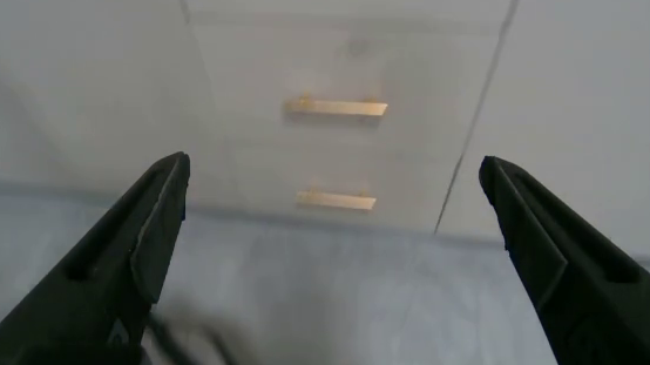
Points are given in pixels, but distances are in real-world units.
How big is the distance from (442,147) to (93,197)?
2.776 ft

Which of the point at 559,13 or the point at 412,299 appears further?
the point at 412,299

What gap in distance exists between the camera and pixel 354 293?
778mm

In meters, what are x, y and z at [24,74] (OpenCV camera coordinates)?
(-0.525, -0.188, 0.637)

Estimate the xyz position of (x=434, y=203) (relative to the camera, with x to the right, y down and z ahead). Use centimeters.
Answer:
(21.1, 4.1, 75.0)

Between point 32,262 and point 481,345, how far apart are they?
96.9 cm

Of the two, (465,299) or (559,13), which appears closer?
(559,13)

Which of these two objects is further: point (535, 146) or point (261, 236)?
point (261, 236)

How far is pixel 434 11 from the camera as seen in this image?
17.78 inches

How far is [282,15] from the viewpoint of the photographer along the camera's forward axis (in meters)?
0.481

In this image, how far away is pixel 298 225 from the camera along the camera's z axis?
872 millimetres

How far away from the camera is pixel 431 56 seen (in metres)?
0.499

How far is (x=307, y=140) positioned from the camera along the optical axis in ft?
2.146

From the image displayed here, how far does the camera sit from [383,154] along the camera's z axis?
0.660 metres

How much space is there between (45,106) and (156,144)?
0.218 metres

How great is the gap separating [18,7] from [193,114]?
282mm

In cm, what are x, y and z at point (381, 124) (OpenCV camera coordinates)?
(8.9, -9.1, 60.6)

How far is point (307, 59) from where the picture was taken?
1.729 feet

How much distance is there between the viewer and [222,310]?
0.767 meters

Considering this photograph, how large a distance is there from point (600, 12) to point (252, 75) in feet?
1.419

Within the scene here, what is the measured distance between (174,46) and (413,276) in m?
0.612
